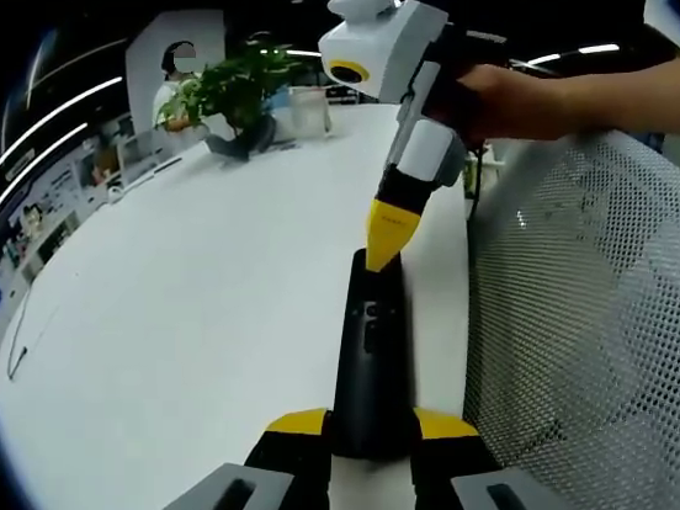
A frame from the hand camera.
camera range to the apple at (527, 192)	Not in view
closer to camera (pixel (335, 226) vs pixel (351, 72))	Pixel (351, 72)
the white table at (190, 333) observed depth	0.178m
